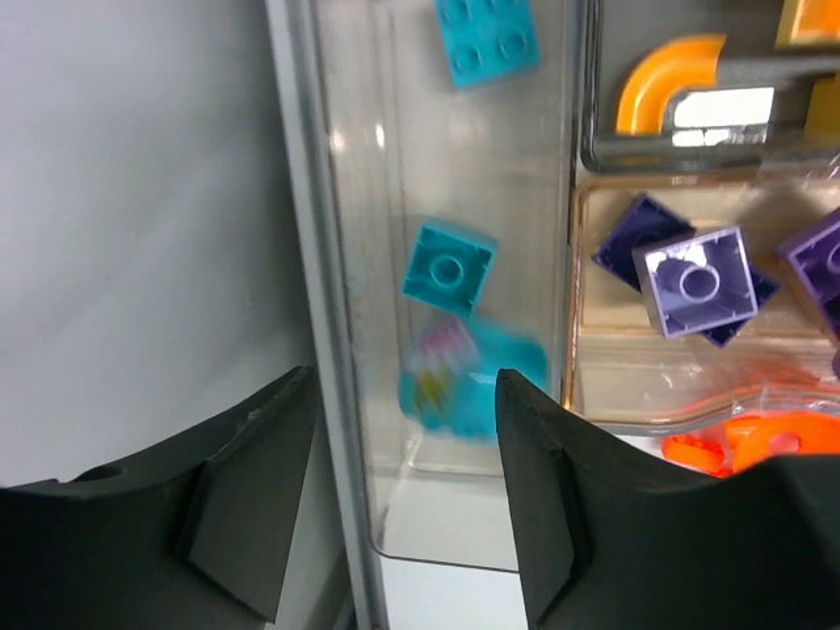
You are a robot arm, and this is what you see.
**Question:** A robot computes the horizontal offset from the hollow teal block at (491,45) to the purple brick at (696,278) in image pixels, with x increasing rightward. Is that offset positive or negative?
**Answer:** Positive.

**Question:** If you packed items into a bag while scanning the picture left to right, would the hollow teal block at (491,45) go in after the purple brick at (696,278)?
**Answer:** No.

